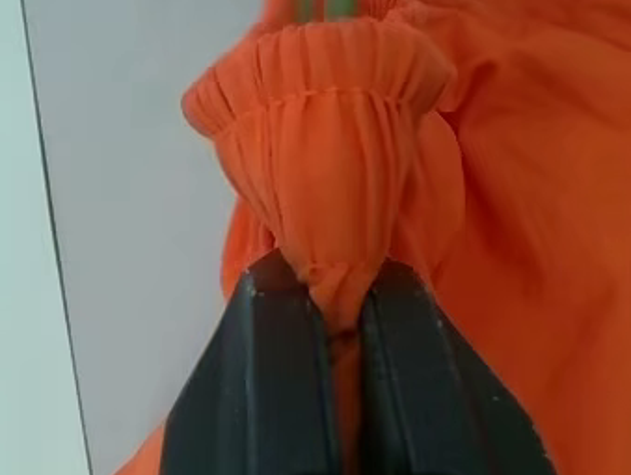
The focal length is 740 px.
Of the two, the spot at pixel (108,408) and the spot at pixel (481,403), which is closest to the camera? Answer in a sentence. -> In the comparison between the spot at pixel (108,408) and the spot at pixel (481,403), the closer to the camera is the spot at pixel (481,403).
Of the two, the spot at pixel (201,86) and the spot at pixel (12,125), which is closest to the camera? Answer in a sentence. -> In the comparison between the spot at pixel (201,86) and the spot at pixel (12,125), the closer to the camera is the spot at pixel (201,86).
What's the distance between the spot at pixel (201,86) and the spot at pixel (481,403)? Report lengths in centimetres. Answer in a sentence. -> The distance separating the spot at pixel (201,86) and the spot at pixel (481,403) is roughly 4.7 cm.
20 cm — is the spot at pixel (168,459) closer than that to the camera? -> yes
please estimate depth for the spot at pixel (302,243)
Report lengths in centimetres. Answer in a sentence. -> The spot at pixel (302,243) appears at a camera distance of 7.8 cm.
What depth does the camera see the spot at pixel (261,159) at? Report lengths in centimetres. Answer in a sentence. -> The spot at pixel (261,159) lies at roughly 8.0 cm from the camera.
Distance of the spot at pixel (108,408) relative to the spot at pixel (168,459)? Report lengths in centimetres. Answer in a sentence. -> Measured in 3D, the distance from the spot at pixel (168,459) to the spot at pixel (108,408) is 23.5 cm.
